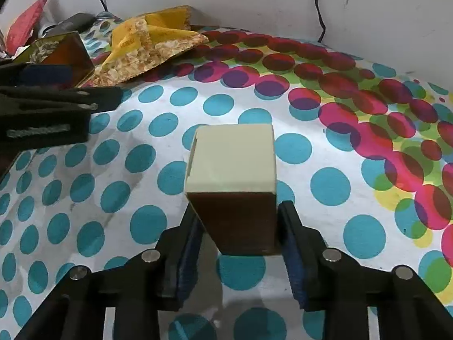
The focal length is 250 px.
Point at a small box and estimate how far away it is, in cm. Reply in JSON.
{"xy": [235, 181], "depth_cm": 7.4}
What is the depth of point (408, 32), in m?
0.171
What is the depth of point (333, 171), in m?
0.142
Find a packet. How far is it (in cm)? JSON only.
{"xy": [143, 47], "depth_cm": 20.6}
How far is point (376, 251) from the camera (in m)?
0.107
